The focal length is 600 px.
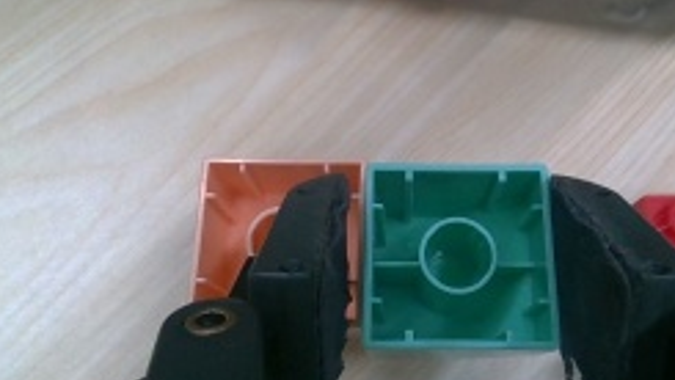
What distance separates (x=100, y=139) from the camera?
162mm

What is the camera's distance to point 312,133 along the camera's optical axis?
0.163m

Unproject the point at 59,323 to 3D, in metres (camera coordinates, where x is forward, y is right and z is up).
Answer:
(0.144, -0.064, -0.031)

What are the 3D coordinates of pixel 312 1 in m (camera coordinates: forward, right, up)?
(0.179, -0.007, 0.056)

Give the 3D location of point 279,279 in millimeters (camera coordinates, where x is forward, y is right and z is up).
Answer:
(75, -7, -11)

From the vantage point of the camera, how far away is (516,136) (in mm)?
163

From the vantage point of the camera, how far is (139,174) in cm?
15.8

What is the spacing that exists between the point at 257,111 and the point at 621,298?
0.376 feet

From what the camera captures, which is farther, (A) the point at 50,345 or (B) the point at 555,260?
(A) the point at 50,345

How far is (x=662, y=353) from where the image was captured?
7.1 centimetres

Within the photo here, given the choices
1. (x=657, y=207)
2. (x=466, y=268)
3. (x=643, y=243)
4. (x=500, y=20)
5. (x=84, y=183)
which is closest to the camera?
(x=643, y=243)

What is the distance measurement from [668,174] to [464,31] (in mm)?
71

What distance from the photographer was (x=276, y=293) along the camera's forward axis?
75 millimetres

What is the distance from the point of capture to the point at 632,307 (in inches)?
2.76

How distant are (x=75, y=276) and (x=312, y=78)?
0.258 ft

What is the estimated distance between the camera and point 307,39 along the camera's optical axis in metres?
0.174

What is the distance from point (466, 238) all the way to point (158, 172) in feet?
0.304

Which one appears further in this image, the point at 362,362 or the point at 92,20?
the point at 92,20

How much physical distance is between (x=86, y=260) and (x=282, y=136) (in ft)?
0.186

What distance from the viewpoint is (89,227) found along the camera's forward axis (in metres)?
0.153

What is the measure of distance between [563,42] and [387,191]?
10.5 centimetres

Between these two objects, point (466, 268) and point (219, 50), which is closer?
point (466, 268)

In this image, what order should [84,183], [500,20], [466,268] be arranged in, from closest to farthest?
[466,268] → [84,183] → [500,20]
